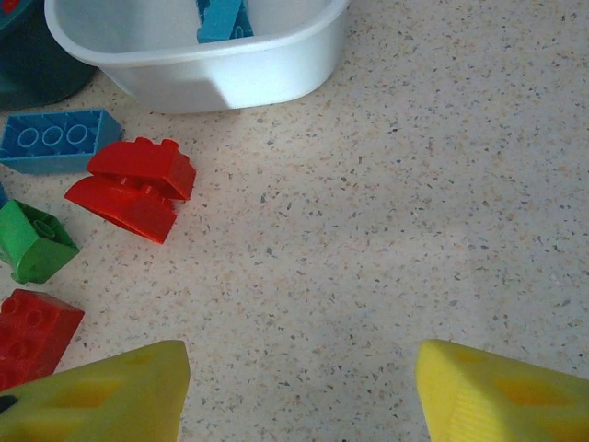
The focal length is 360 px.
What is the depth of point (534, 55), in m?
0.218
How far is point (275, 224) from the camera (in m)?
0.204
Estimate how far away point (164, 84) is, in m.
0.191
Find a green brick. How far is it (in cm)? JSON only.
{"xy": [38, 246], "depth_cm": 18.6}
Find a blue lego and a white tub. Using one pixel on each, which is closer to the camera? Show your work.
Blue lego: pixel (53, 142), depth ≈ 22.1 cm
White tub: pixel (140, 40), depth ≈ 24.8 cm
Compare the depths: 22.1 < 24.8
Closer: blue lego
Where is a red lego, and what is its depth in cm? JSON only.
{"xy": [142, 174], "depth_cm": 18.7}
